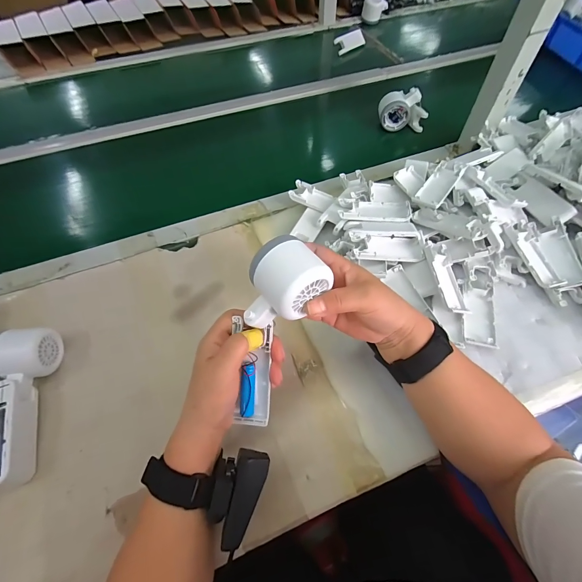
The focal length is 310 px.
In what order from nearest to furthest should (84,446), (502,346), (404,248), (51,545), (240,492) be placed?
(240,492) → (51,545) → (84,446) → (502,346) → (404,248)

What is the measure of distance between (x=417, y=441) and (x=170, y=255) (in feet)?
1.351

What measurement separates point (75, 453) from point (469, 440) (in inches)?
16.21

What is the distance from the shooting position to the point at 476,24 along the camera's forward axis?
3.332ft

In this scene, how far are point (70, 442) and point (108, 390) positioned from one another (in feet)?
0.202

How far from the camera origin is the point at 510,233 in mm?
438

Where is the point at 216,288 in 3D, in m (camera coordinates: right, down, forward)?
(-0.108, -0.004, 0.457)

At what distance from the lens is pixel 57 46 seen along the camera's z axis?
0.792 metres

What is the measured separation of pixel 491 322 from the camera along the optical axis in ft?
1.336

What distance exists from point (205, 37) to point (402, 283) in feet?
3.078

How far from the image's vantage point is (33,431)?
1.146 ft

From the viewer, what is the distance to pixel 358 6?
92.1 cm

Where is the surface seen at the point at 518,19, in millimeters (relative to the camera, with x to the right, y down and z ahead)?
(317, -378, 438)

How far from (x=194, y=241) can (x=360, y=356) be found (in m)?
0.308

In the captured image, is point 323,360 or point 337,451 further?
point 323,360

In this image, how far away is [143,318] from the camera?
429mm

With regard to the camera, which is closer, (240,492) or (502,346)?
(240,492)

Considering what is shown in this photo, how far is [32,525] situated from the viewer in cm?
30.7

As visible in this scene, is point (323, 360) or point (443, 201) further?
point (443, 201)

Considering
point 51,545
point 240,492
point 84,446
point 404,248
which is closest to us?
point 240,492

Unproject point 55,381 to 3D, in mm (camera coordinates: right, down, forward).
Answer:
(-288, 111, 384)

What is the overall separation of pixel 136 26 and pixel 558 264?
3.666ft

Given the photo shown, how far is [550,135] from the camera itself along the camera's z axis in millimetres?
504
